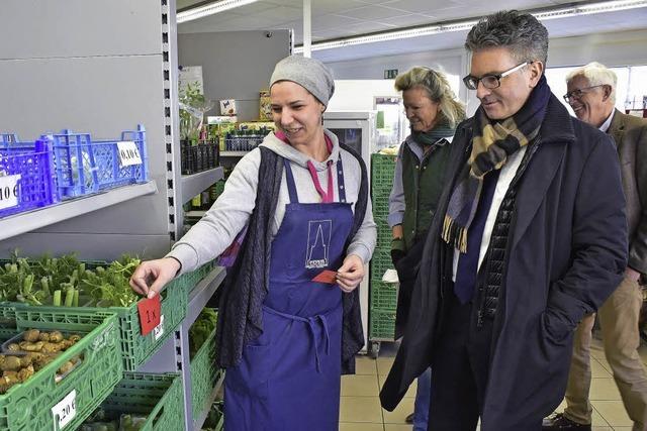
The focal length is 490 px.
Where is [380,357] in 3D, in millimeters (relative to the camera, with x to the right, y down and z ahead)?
(469, 1169, 4055)

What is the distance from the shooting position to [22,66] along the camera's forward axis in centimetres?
154

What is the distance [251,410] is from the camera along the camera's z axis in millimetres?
1808

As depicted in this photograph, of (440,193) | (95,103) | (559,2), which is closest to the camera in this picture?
(95,103)

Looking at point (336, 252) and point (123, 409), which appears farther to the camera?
point (336, 252)

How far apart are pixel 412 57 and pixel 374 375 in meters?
10.9

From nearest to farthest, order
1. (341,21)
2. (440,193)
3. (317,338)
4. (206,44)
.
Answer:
(317,338)
(440,193)
(206,44)
(341,21)

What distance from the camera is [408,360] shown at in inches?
74.8

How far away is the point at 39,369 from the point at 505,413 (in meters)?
1.37

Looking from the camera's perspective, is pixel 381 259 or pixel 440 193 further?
pixel 381 259

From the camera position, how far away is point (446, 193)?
1.85 meters

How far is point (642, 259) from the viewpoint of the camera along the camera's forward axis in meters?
2.46

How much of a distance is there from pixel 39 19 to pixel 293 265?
112 cm

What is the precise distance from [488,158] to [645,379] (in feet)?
6.13

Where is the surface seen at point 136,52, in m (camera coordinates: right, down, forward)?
(-0.58, -0.50, 1.53)

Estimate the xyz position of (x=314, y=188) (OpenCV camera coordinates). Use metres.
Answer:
(-0.03, -0.10, 1.77)

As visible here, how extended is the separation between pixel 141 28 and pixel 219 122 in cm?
177

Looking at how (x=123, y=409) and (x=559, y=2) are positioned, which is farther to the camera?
(x=559, y=2)

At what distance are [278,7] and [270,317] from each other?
707 cm

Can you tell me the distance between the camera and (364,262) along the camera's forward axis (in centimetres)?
184

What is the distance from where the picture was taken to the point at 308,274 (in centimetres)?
179

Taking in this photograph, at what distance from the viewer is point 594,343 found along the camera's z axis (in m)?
4.34

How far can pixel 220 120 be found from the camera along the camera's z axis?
3.36 meters
